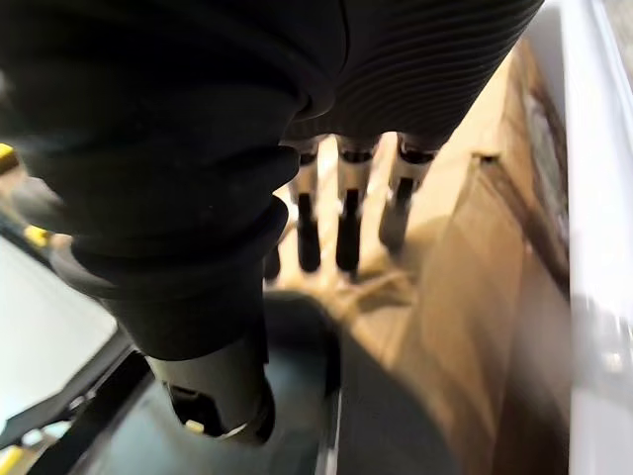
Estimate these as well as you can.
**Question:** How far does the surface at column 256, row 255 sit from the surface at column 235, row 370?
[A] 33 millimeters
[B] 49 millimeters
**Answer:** A

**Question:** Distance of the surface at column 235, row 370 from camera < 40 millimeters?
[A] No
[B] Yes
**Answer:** A

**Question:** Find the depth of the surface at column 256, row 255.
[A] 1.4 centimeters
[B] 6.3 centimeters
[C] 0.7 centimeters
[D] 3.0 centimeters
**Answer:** B

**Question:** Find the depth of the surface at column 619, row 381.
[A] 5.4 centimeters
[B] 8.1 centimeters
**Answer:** B

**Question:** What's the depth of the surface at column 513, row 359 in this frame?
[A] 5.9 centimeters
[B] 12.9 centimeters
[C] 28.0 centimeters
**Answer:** B

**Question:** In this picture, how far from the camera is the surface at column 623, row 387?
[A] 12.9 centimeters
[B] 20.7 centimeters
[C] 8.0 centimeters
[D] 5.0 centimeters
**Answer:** C

